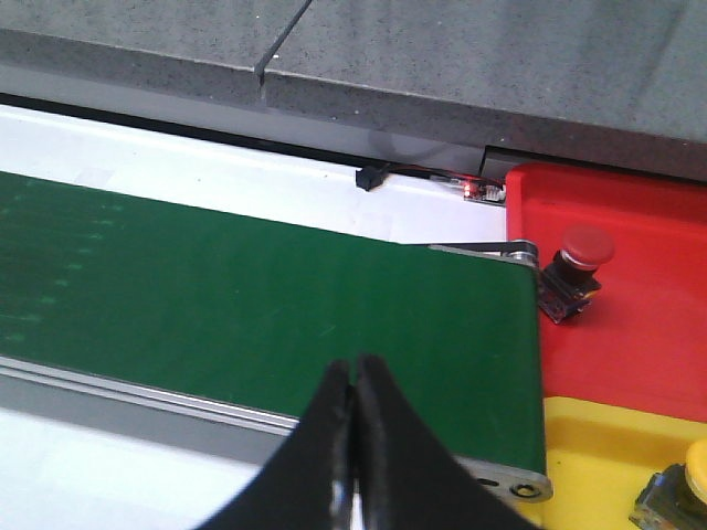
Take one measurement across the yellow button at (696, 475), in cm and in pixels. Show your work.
Physical span ≈ 2.7 cm
Edge pixels: (696, 442), (696, 496)
Span in pixels = 496 - 442 = 54 px
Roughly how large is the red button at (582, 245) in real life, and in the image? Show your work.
Physical span ≈ 3.5 cm
Edge pixels: (562, 245), (613, 245)
Span in pixels = 613 - 562 = 51 px
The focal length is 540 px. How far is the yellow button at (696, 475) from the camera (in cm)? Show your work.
Depth = focal length × physical span / span in pixels = 540 × 2.7 / 54 = 27.0 cm
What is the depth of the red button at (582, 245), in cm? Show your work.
Depth = focal length × physical span / span in pixels = 540 × 3.5 / 51 = 37.1 cm
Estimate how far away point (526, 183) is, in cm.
52.7
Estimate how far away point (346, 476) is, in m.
0.07
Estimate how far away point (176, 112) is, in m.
0.57
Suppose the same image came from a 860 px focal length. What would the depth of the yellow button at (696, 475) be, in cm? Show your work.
Depth = focal length × physical span / span in pixels = 860 × 2.7 / 54 = 43.0 cm
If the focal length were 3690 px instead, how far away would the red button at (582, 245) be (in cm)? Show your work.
Depth = focal length × physical span / span in pixels = 3690 × 3.5 / 51 = 253.2 cm
